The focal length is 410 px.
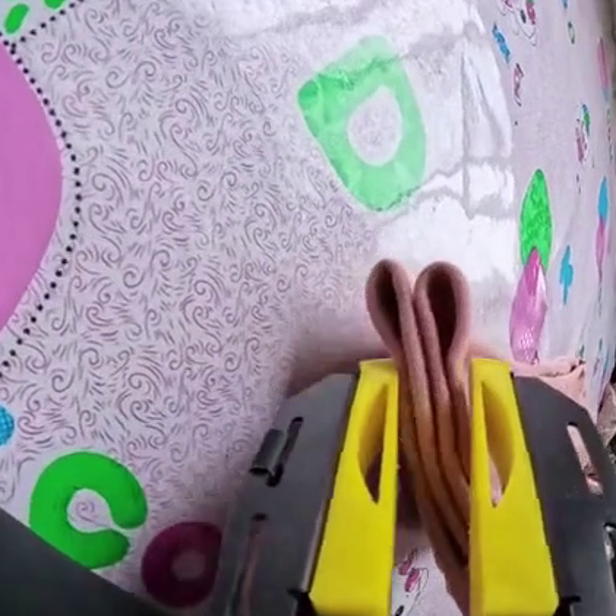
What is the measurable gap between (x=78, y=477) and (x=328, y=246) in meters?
0.168

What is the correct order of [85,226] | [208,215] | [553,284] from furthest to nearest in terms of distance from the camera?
[553,284] > [208,215] > [85,226]

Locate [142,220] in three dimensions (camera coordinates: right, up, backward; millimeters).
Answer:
(-67, 35, -161)

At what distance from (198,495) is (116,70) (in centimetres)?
18.4

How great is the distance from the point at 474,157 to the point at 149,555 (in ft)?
1.254

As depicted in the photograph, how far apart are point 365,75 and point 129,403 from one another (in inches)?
8.68

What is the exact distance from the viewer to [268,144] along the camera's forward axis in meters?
0.198

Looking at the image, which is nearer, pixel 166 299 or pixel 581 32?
pixel 166 299

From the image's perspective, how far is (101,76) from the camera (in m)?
0.140

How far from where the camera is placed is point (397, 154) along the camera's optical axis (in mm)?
267

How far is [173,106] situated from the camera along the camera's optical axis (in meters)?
0.163

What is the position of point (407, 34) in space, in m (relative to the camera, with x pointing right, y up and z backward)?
(0.058, 0.198, -0.258)

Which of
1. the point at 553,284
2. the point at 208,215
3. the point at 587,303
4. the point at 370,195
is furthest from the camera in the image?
the point at 587,303

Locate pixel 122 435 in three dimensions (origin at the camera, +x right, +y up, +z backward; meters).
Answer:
(-0.079, -0.049, -0.160)

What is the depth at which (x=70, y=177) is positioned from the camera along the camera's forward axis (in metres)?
0.140

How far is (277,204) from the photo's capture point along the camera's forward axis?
0.207 m

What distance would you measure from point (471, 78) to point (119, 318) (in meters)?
0.348

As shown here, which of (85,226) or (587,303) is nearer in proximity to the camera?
(85,226)

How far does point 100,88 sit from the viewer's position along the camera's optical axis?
0.141 metres

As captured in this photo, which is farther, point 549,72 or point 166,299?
point 549,72

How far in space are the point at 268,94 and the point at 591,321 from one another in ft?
3.633

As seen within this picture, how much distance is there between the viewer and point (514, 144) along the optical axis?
16.24 inches

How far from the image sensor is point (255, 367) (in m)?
0.206
